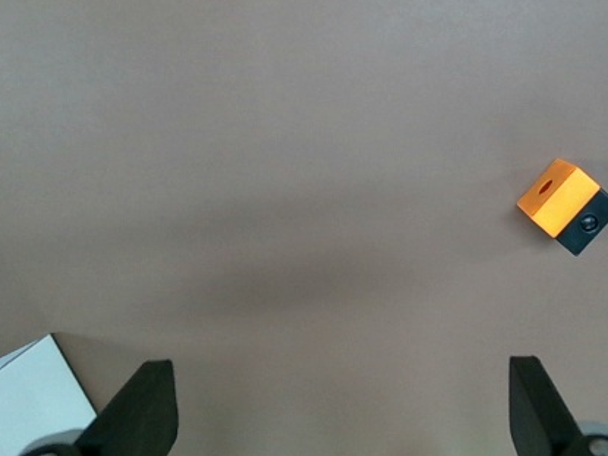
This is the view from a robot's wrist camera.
depth of the orange block at (563,186)
No need to be exact.
Roughly 23 inches

Can I get the width of the orange block at (563,186)? No need to be exact.
Roughly 3 inches

